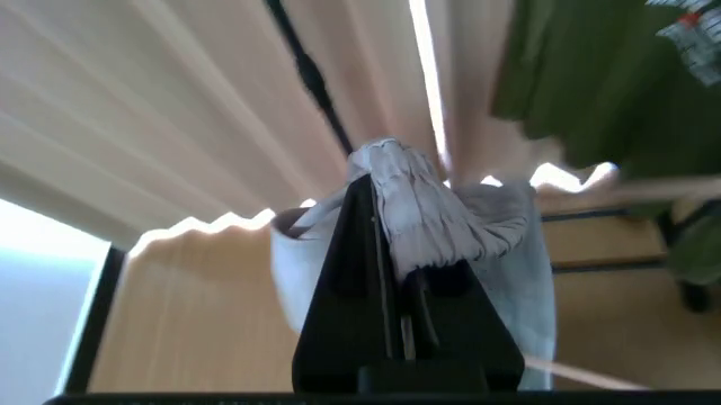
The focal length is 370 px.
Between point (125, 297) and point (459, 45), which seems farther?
point (125, 297)

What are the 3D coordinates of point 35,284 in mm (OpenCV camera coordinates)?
(-1114, 281, 1267)

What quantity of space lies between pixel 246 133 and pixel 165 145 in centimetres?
22.5

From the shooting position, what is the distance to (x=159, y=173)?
1.108 meters

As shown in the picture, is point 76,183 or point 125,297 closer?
point 76,183

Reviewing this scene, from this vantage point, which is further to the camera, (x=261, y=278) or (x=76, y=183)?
(x=261, y=278)

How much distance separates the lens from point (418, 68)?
716mm

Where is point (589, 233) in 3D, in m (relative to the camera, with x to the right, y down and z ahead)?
(0.670, 0.088, 1.061)

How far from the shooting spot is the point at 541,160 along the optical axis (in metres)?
1.072

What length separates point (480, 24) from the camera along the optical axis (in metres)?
0.663

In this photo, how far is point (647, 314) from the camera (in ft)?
3.054

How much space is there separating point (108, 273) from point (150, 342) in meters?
0.348

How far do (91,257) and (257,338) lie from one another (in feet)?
2.508

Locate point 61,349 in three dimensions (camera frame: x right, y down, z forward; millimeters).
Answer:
(-1093, 541, 1351)

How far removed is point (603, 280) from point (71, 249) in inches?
69.93

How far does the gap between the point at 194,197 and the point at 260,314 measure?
1.544ft

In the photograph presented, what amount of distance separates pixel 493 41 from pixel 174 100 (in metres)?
0.697

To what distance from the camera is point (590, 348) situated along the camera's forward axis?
3.070 feet

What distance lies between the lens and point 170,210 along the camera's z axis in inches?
52.16

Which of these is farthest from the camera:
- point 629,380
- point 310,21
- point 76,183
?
point 76,183

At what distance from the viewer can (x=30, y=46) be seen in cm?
69.6

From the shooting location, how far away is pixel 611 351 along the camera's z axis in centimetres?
92.0

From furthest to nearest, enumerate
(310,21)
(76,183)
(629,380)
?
(76,183), (629,380), (310,21)
